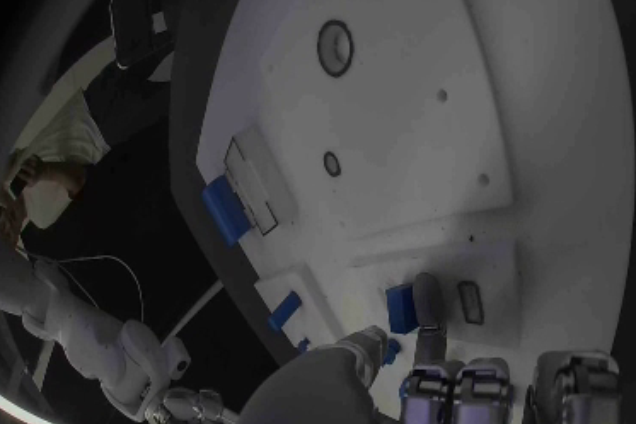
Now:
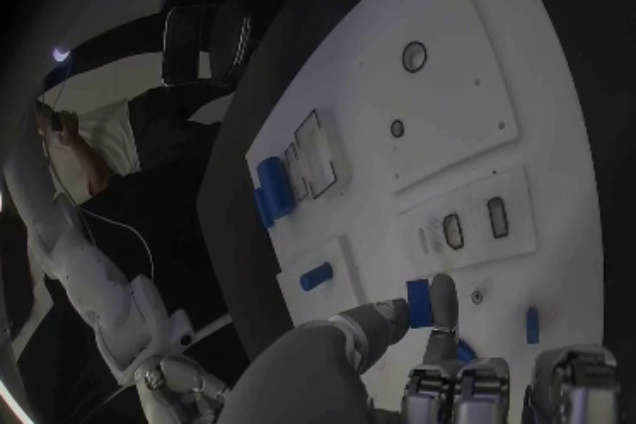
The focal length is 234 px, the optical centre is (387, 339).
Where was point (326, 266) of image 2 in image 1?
[294, 295]
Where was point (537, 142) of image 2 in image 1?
[544, 208]
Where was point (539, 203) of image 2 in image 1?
[533, 292]
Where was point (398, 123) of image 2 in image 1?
[331, 157]
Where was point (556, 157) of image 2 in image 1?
[571, 239]
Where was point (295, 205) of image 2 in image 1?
[252, 223]
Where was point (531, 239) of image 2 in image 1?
[513, 336]
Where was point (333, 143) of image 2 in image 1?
[266, 174]
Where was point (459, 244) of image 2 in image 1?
hidden
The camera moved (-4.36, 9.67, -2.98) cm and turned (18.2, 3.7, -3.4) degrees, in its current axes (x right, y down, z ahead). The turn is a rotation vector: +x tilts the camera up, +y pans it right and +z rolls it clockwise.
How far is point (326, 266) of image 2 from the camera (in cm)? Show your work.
Match in image 1: (294, 295)
Lens distortion: too large to triangulate
Depth by eye ≈ 25.1 cm
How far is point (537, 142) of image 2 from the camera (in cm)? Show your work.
Match in image 1: (544, 208)
Lens distortion: too large to triangulate
Depth by eye ≈ 11.8 cm
